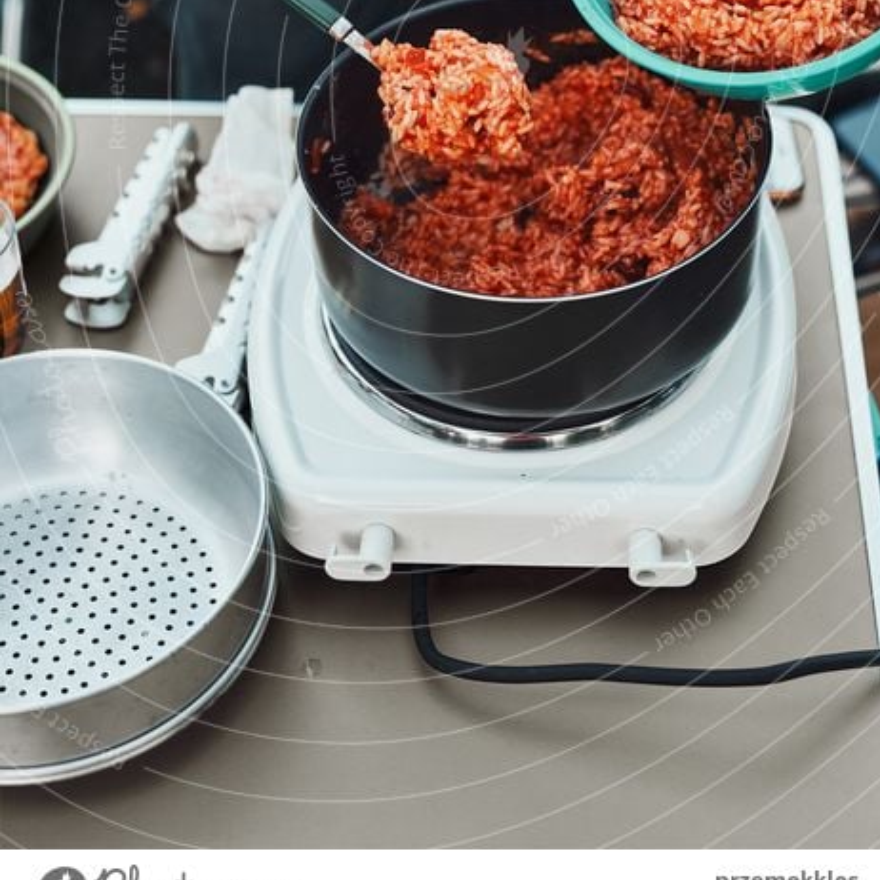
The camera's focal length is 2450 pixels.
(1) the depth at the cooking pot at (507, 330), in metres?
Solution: The camera is 1.102 metres from the cooking pot at (507, 330).
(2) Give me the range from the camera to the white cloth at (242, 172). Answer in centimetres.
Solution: I'd say 135.6 centimetres.
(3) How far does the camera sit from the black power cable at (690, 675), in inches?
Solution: About 45.8 inches from the camera.
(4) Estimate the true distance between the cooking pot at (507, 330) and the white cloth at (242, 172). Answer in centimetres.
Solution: It's about 30.1 centimetres.
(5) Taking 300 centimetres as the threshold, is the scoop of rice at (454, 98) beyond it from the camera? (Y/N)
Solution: N
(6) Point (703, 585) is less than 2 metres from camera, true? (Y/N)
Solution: Y
